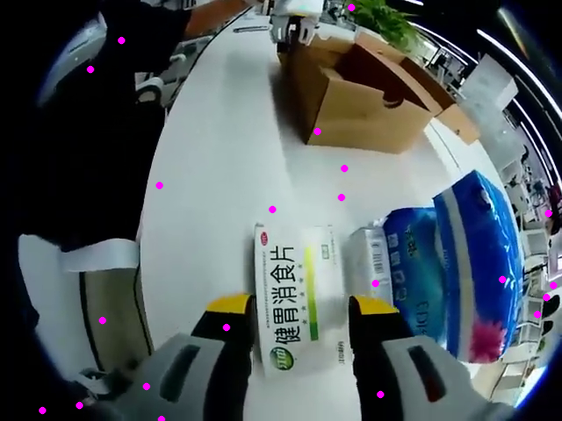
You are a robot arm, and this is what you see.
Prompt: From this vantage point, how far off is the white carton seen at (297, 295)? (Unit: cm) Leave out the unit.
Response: 10.2

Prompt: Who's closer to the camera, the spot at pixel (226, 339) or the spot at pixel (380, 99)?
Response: spot at pixel (226, 339)

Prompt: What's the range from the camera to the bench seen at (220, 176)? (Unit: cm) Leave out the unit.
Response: 17.5

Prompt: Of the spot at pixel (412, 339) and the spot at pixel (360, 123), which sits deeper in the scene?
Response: spot at pixel (360, 123)

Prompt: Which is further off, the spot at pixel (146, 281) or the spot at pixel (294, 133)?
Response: spot at pixel (294, 133)

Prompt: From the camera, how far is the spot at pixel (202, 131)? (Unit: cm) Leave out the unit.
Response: 19.5

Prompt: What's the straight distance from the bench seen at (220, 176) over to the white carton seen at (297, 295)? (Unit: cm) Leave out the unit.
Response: 13.6

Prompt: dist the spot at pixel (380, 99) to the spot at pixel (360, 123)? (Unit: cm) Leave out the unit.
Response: 4.0

